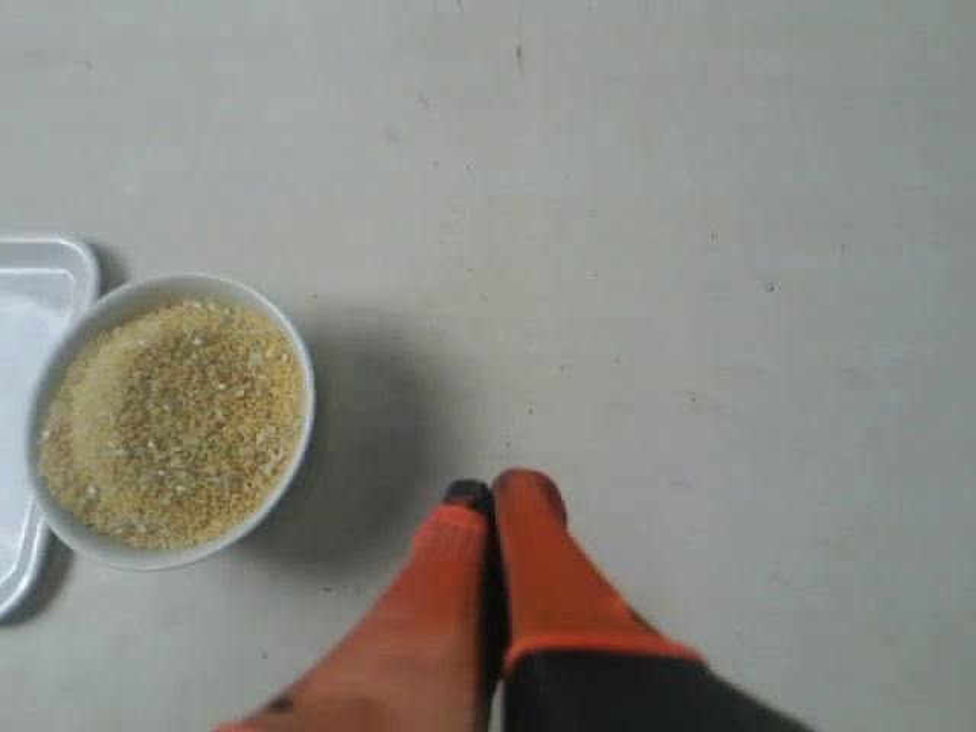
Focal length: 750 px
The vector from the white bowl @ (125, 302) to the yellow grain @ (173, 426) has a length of 6.1 centimeters.
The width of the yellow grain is 10.6 centimeters.
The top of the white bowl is 5.3 centimeters above the table.
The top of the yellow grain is 5.5 centimeters above the table.
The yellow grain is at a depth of 32.2 centimeters.
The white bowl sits 33.5 centimeters from the camera.
